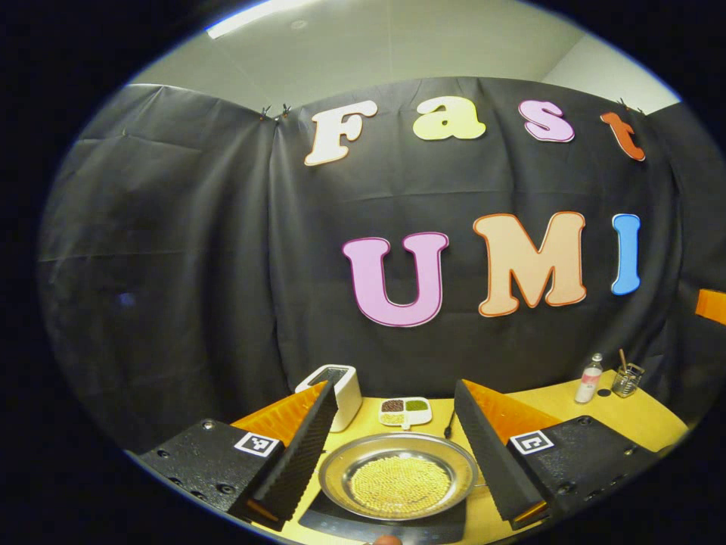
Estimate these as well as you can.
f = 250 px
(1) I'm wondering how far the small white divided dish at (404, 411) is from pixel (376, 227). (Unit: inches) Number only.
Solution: 24
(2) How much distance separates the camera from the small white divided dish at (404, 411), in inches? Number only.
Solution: 23
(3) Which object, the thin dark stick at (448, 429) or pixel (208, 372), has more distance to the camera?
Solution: pixel (208, 372)
